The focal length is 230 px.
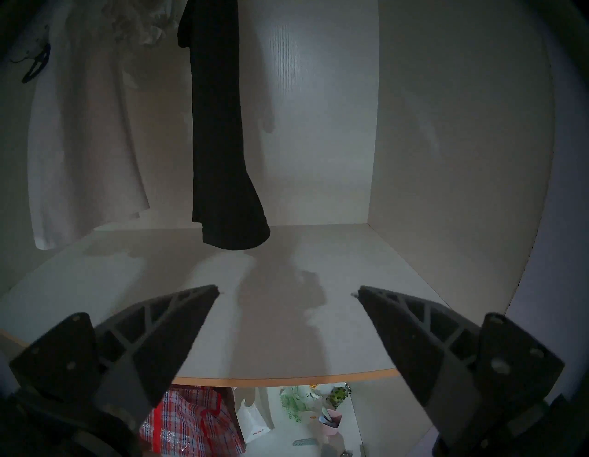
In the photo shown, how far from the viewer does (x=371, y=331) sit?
33.6cm

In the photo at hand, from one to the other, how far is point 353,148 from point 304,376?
0.610 meters

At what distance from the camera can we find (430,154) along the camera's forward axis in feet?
1.377

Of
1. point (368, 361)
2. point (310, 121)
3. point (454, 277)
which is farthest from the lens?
point (310, 121)

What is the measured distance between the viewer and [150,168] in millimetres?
657

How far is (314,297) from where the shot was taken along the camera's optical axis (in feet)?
1.377

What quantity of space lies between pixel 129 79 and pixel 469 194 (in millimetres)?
881

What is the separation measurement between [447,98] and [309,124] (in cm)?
37.1

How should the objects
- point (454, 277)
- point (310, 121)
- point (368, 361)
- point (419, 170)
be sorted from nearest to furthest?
point (368, 361) → point (454, 277) → point (419, 170) → point (310, 121)

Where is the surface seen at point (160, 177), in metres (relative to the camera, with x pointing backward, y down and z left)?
(-0.669, -0.155, 0.406)

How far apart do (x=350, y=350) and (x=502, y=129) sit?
376 mm

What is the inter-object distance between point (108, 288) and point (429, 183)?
0.711 metres

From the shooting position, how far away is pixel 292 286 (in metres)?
0.453

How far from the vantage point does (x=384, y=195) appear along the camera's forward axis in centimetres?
62.9

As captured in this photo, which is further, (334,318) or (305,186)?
(305,186)

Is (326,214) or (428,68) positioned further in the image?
(326,214)

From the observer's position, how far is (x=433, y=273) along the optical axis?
0.426 m

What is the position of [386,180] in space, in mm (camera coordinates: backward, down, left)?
(-615, -132, -269)

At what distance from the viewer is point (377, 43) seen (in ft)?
1.831

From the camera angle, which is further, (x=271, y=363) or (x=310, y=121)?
(x=310, y=121)

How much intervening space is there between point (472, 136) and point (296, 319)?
0.410m

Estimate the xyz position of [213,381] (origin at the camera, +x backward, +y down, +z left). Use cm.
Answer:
(-26.7, 20.1, 10.1)

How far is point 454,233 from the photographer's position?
36.5 cm
